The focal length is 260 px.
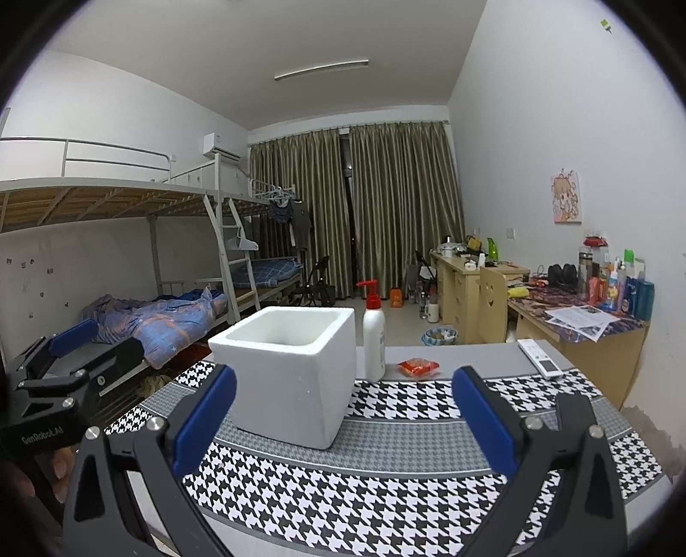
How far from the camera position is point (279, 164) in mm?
3904

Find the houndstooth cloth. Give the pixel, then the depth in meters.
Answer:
(386, 493), 0.241 meters

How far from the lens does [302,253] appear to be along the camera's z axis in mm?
4081

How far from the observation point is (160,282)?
7.582 ft

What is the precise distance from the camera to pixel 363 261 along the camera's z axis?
156.24 inches

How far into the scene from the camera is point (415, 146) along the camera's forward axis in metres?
3.462

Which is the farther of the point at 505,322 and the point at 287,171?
the point at 287,171

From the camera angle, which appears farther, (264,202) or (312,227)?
(312,227)

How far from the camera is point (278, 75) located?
236.9 cm

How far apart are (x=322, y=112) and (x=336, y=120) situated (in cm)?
28.8

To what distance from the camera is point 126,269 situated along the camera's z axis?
1885 millimetres

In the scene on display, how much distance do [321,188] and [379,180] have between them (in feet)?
2.955

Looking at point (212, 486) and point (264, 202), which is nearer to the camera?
point (212, 486)

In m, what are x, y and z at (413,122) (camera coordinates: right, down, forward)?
(1.096, -2.638, 3.366)

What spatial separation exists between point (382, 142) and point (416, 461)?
414.1 centimetres

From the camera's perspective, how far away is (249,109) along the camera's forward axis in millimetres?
3148

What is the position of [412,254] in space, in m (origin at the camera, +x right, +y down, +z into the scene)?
(1.029, -0.564, 3.821)

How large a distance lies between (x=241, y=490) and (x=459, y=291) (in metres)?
2.057
